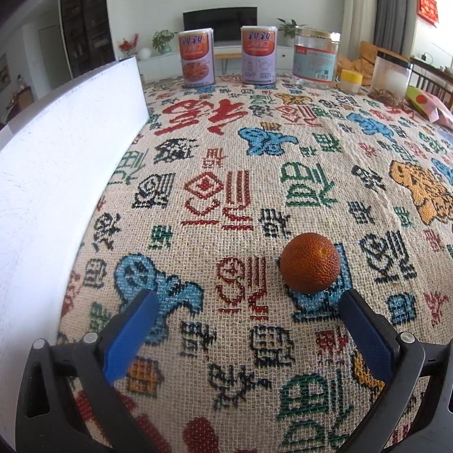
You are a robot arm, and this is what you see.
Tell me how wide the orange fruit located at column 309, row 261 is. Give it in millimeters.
Roughly 31 millimeters

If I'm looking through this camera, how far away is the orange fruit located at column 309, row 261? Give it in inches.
Roughly 3.8 inches

